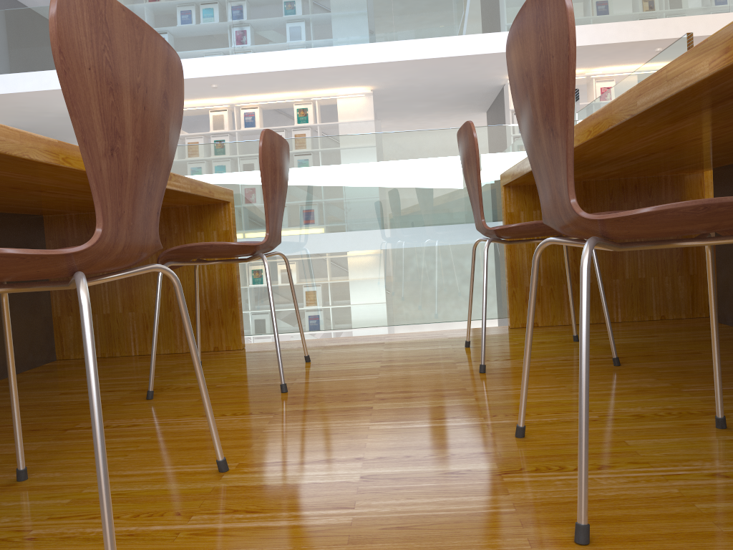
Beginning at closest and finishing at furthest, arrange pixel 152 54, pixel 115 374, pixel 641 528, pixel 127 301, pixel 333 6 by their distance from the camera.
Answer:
pixel 641 528 < pixel 152 54 < pixel 115 374 < pixel 127 301 < pixel 333 6

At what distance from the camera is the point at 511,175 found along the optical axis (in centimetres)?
225

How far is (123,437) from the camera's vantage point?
1.34 m

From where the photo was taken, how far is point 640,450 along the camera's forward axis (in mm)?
1063

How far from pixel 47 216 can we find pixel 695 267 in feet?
8.13

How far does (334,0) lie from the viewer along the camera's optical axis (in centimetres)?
712

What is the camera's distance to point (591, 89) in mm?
8184

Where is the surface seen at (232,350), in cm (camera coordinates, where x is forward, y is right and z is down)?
(240, -50, 29)

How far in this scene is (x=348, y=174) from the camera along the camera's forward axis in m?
2.50

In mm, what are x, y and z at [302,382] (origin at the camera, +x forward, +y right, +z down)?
(1758, -177, 298)

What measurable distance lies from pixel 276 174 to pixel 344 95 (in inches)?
263

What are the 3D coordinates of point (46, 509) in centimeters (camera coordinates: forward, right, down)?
(98, -49, 36)

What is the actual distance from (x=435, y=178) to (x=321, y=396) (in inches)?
47.7

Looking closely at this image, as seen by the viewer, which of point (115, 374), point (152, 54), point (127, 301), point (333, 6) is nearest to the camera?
point (152, 54)

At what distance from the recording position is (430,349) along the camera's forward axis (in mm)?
2138

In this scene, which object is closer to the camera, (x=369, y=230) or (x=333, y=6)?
(x=369, y=230)

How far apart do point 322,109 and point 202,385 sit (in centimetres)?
986

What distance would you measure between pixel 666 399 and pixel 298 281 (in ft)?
4.90

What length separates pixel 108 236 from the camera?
2.63ft

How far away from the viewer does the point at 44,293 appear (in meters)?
2.39

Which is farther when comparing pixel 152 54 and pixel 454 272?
pixel 454 272

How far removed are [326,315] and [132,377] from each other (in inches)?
31.6

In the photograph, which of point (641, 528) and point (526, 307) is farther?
point (526, 307)
